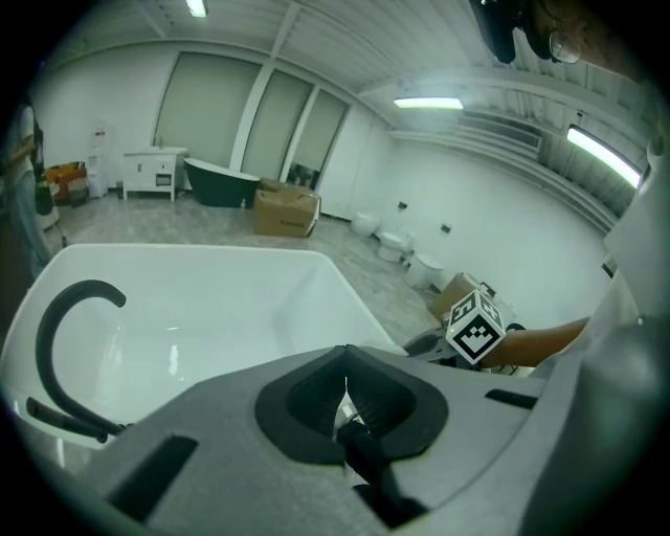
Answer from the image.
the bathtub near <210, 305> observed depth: 69 centimeters.
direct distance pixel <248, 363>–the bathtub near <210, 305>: 37 centimeters.
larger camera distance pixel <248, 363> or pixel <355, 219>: Pixel <355, 219>.
